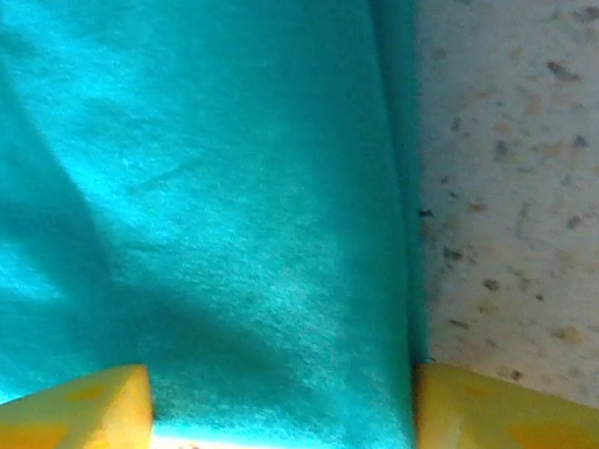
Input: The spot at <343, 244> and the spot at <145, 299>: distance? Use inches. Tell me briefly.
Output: Estimated: 1.5 inches.
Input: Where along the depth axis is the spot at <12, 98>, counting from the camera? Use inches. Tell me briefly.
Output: Somewhere near 3.4 inches.
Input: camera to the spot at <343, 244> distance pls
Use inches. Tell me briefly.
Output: Around 3.3 inches.
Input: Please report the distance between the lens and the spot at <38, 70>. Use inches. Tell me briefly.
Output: Estimated at 3.3 inches.
